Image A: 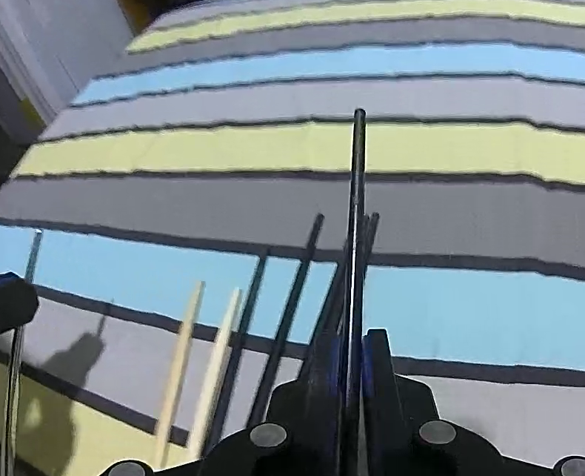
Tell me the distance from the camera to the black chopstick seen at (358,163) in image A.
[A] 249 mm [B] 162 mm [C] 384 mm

B

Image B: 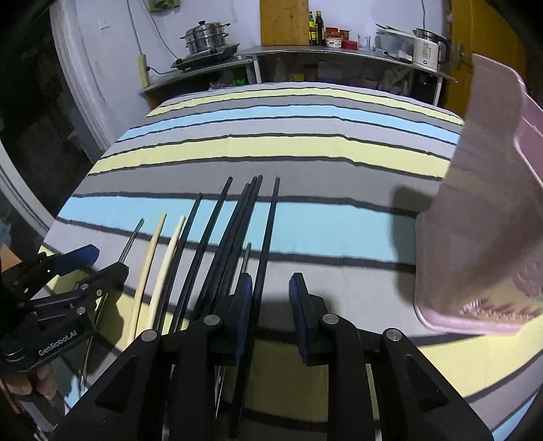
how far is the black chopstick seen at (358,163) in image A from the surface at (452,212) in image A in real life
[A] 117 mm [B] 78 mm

B

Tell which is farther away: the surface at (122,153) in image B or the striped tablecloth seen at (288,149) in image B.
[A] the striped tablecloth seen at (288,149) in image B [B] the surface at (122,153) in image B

B

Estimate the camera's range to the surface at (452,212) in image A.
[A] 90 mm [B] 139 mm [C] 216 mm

C

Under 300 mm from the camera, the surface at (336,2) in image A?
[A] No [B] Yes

A

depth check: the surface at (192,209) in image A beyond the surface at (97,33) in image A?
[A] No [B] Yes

A

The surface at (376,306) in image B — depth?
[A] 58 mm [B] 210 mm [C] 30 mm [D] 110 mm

D

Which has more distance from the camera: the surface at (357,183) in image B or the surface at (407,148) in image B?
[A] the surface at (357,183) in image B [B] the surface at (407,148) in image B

B

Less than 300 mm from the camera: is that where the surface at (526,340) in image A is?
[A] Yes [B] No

A

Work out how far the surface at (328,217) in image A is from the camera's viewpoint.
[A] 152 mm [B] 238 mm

B

